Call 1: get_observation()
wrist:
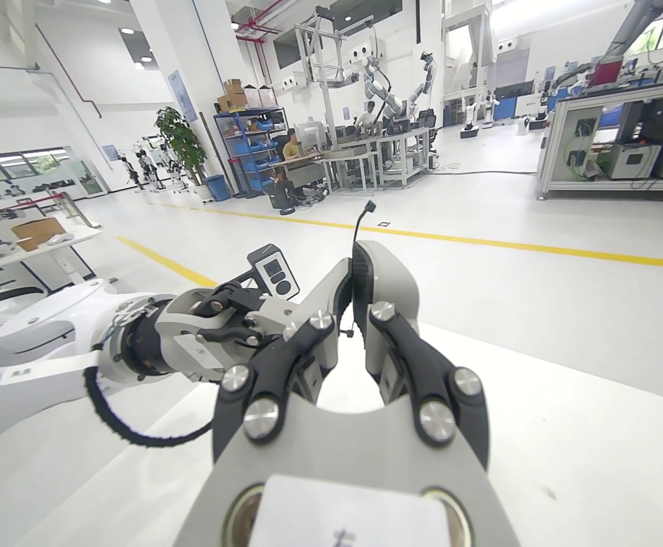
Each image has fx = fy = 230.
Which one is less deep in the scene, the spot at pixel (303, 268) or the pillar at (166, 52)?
the spot at pixel (303, 268)
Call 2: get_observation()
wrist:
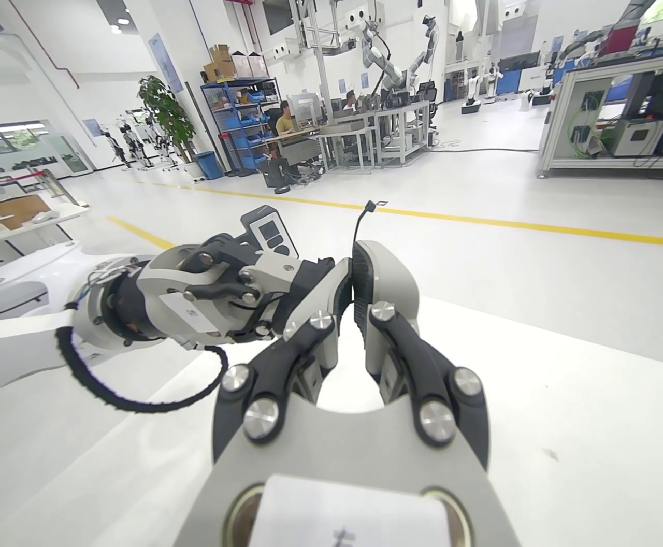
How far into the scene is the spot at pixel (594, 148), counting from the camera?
roughly 222 cm
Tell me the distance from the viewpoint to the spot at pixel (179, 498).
roughly 26 cm
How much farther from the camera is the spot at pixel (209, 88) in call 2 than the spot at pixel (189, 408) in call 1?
369 cm
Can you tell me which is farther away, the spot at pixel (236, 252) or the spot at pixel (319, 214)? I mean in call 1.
the spot at pixel (319, 214)
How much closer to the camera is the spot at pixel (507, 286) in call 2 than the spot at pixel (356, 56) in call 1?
241 cm
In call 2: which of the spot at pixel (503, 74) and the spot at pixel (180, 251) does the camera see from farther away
the spot at pixel (503, 74)
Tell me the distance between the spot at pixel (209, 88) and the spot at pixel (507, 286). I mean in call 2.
roughly 538 cm
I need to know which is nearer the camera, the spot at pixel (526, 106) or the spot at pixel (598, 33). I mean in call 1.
the spot at pixel (598, 33)
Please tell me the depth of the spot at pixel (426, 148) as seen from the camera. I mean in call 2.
roughly 421 cm
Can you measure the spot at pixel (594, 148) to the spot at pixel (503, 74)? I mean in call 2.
roughly 449 cm
